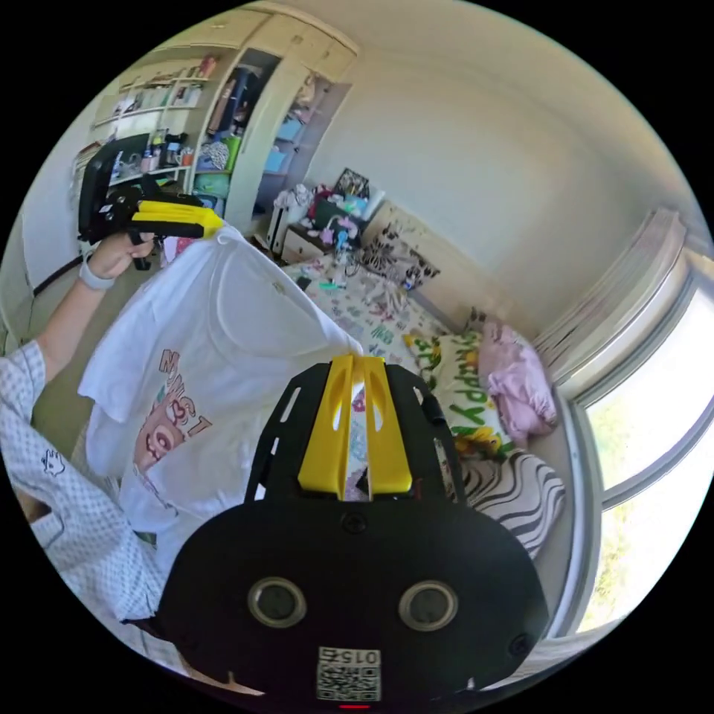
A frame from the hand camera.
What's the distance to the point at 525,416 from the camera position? 75.6cm
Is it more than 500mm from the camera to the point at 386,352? yes
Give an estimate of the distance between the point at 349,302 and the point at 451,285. 99.3cm
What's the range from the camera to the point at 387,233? 170.8cm
